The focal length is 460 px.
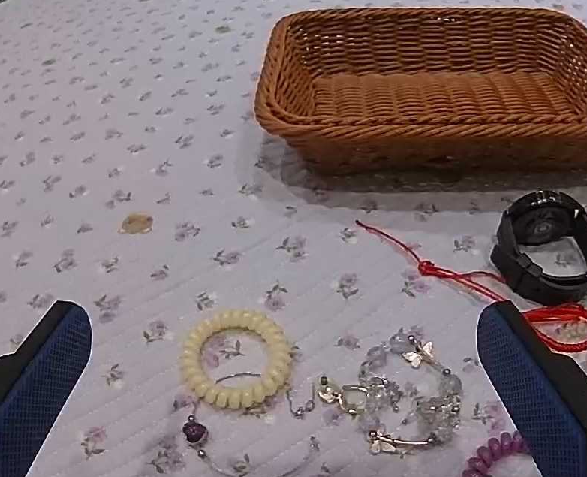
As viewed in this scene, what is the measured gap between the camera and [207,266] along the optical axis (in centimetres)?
26.5

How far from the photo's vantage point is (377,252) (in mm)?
266

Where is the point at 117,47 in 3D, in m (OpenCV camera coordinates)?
(-0.215, -0.225, 0.497)

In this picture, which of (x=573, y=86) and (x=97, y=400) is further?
(x=573, y=86)

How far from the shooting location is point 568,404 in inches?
2.71

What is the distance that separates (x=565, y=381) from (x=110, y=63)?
20.64 inches

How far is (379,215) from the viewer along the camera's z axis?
290 millimetres

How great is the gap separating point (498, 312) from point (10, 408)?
0.343 feet

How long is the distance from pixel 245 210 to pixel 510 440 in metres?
0.204

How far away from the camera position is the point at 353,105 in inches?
14.04

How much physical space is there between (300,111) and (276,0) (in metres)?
0.326

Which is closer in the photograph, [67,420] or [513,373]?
[513,373]

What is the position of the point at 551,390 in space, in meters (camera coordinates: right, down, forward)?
(0.048, 0.030, 0.074)

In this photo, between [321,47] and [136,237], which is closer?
[136,237]

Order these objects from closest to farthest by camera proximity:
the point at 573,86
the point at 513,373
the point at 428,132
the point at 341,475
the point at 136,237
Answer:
the point at 513,373 → the point at 341,475 → the point at 428,132 → the point at 136,237 → the point at 573,86

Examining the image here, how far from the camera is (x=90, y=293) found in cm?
25.2

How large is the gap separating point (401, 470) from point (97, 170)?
29.2cm

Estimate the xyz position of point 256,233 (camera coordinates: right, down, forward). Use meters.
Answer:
(-0.022, -0.003, 0.281)

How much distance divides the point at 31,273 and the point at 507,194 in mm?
320

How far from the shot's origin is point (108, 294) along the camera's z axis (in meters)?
0.252

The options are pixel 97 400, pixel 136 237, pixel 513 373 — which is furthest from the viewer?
pixel 136 237

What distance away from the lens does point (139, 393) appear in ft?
0.687

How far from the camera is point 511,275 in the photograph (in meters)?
0.239
